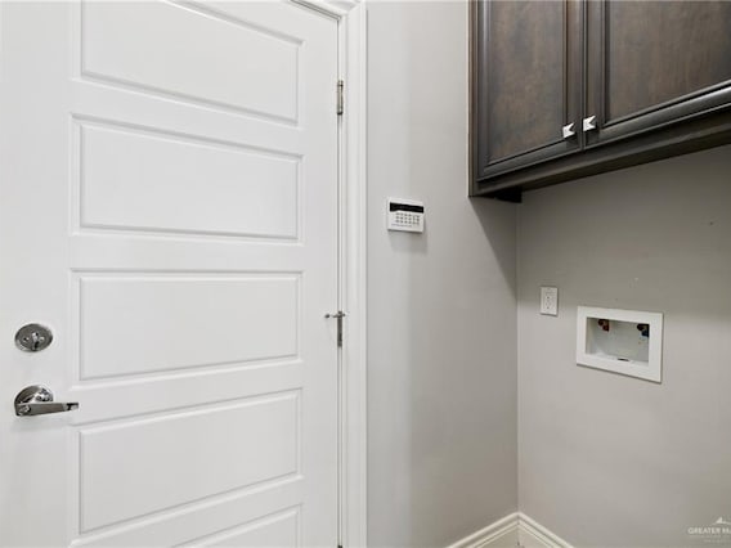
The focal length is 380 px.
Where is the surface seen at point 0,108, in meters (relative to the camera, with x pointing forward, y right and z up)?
(0.86, -0.86, 0.39)

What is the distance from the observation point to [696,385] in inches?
50.3

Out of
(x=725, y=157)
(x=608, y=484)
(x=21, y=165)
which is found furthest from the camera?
(x=608, y=484)

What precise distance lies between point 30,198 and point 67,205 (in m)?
0.07

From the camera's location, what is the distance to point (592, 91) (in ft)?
3.89

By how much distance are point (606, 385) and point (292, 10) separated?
177 centimetres

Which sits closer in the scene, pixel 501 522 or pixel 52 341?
pixel 52 341

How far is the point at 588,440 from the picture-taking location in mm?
1575

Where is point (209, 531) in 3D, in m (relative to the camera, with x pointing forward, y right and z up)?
(1.13, -0.47, -0.78)

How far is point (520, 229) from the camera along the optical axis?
1803mm

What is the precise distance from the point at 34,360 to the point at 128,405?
0.25 meters

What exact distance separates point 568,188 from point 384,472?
1.36 meters

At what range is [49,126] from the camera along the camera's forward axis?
910 millimetres

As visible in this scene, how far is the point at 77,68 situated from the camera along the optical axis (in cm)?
94

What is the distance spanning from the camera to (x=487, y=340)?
67.3 inches

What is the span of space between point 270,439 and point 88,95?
112cm

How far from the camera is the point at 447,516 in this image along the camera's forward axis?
5.22 ft

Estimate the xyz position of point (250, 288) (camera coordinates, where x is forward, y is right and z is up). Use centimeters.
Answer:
(119, -37, -5)

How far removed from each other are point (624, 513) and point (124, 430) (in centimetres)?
174

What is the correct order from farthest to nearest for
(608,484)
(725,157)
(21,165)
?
1. (608,484)
2. (725,157)
3. (21,165)

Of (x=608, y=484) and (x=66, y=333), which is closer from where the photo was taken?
(x=66, y=333)

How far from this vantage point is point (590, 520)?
1.57 m

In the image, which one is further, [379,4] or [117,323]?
[379,4]
